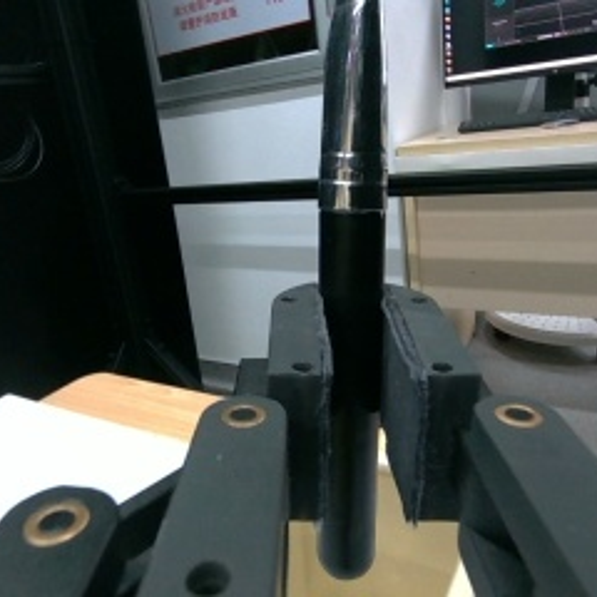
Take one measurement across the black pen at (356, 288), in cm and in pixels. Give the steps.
True span ≈ 1.1 cm
Opposite edges: (319, 288), (381, 288)
Apparent span = 381 − 319 = 62 px
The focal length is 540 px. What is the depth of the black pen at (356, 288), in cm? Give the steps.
Depth = focal length × true span / apparent span = 540 × 1.1 / 62 = 9.6 cm
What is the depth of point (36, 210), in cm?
131.9
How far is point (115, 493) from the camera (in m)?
0.363
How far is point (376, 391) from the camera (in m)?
0.105
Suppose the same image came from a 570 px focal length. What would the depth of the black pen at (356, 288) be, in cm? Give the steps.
Depth = focal length × true span / apparent span = 570 × 1.1 / 62 = 10.1 cm
